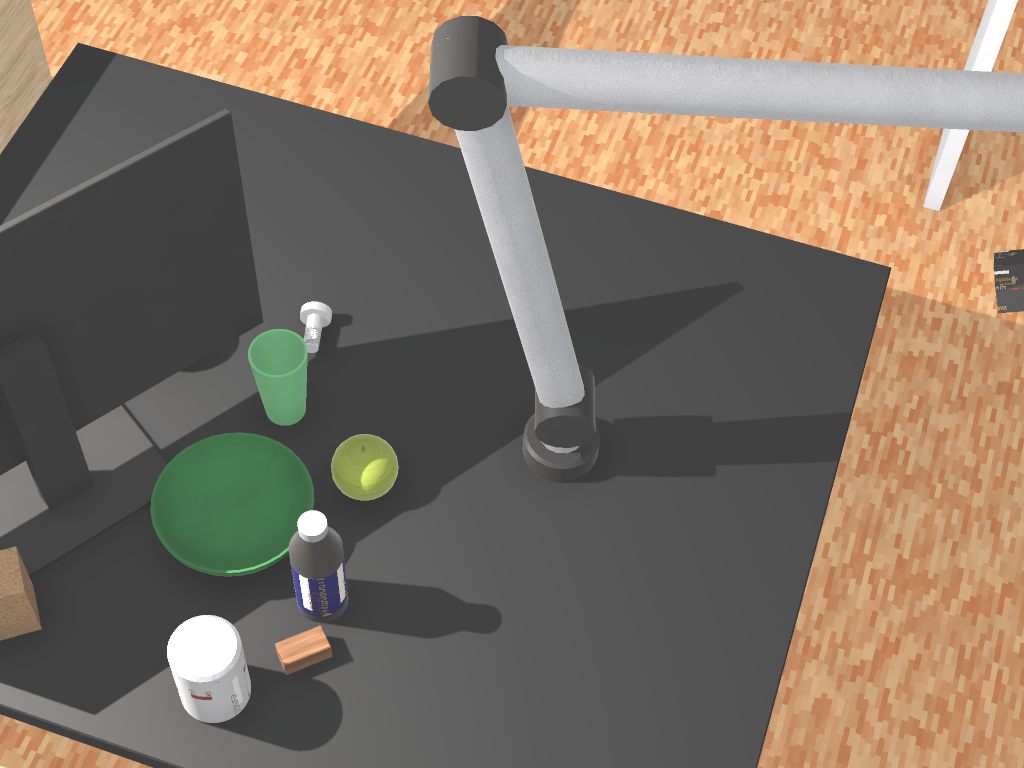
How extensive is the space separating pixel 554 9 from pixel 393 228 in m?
1.687

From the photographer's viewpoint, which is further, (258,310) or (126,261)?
(258,310)

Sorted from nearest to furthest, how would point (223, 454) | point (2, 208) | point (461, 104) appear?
point (461, 104)
point (223, 454)
point (2, 208)

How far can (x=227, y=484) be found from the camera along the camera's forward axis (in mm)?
1898

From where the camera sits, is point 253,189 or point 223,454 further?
point 253,189

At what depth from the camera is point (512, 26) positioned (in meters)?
3.639

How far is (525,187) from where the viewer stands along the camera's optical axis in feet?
5.085

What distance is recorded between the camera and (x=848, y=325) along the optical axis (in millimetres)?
2061

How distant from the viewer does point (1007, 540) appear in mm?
2950

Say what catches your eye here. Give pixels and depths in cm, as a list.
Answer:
- block (303, 650): 176.3 cm
- bowl (231, 503): 188.7 cm

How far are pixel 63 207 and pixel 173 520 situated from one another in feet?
1.386

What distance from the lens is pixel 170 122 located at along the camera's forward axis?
2.216 m

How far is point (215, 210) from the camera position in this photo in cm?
173.4

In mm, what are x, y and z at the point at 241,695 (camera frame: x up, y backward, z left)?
(-322, -1723, 279)

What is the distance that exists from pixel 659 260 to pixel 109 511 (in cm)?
74.4

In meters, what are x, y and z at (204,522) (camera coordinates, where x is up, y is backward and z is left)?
(-0.155, -1.872, 0.345)

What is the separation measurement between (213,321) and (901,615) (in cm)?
148.6

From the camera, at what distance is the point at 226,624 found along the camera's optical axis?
1.686 meters
